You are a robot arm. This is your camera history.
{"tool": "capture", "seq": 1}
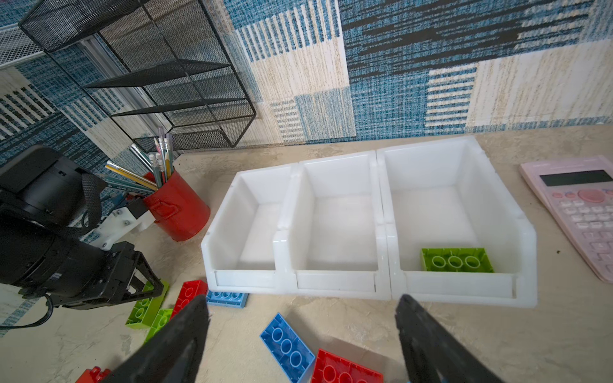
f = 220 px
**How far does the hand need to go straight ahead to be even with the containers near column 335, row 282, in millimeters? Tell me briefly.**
113 mm along the approach axis.

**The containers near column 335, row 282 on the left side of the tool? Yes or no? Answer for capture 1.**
no

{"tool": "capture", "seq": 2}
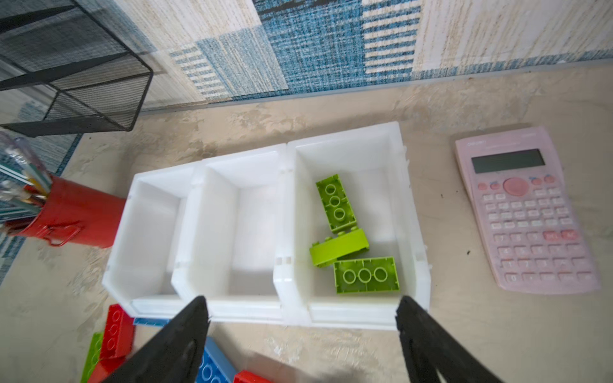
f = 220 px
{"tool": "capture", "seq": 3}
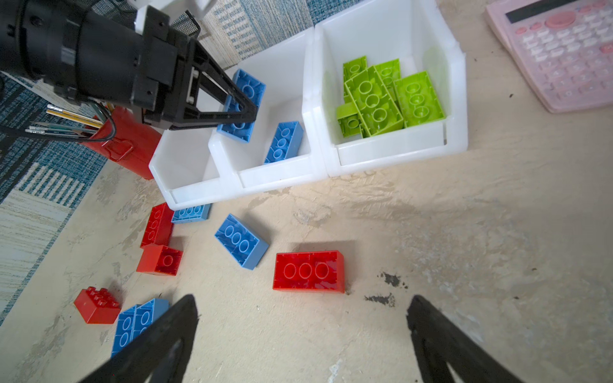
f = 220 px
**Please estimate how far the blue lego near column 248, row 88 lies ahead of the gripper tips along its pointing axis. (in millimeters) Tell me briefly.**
Around 190 mm to go.

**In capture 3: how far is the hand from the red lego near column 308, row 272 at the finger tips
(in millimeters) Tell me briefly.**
approx 105 mm

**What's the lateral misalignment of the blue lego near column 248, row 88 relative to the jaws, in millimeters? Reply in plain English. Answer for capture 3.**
Roughly 55 mm left for the blue lego near column 248, row 88.

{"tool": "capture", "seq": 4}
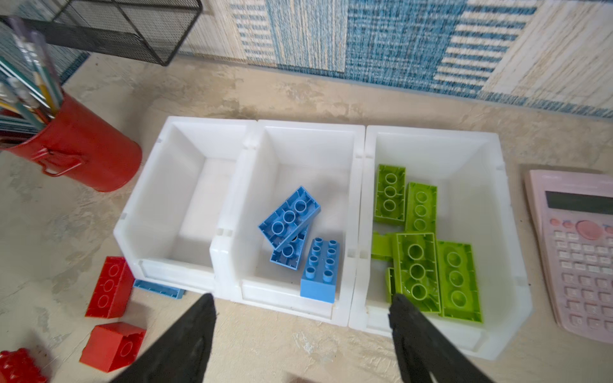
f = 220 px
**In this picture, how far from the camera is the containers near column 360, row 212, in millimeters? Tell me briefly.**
Roughly 190 mm.

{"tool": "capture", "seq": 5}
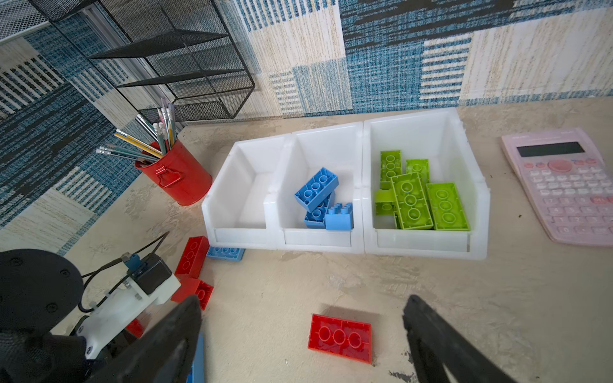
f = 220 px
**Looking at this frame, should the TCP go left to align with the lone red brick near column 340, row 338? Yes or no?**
no

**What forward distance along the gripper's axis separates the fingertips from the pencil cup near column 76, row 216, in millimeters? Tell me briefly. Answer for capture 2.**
222 mm along the approach axis.

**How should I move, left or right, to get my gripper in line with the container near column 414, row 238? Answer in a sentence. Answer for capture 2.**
For the container near column 414, row 238, it's right.

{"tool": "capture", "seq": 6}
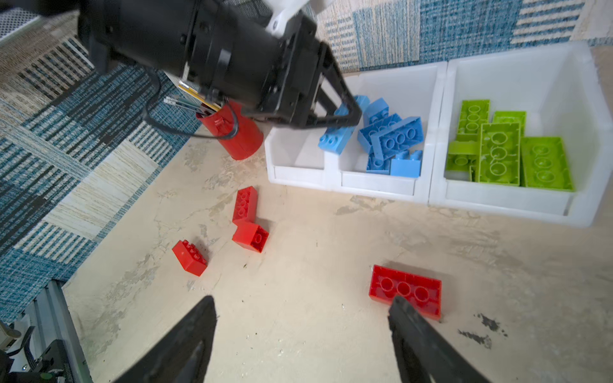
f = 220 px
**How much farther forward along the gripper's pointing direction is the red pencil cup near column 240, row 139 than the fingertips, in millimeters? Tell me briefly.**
395 mm forward.

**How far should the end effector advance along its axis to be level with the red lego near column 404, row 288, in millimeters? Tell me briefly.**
Still 90 mm.

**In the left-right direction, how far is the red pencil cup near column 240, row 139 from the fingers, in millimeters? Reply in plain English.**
For the red pencil cup near column 240, row 139: 127 mm left.

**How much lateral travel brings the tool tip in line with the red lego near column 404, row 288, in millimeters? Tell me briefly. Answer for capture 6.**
Around 105 mm right.

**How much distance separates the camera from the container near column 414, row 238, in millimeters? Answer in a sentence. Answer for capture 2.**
It's about 176 mm away.

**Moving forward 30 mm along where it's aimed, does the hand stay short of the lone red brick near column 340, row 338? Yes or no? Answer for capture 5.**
yes

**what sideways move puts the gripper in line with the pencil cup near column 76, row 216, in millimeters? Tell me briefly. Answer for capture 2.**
About 347 mm left.

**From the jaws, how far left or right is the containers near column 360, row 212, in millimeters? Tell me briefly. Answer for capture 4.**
Probably 53 mm right.

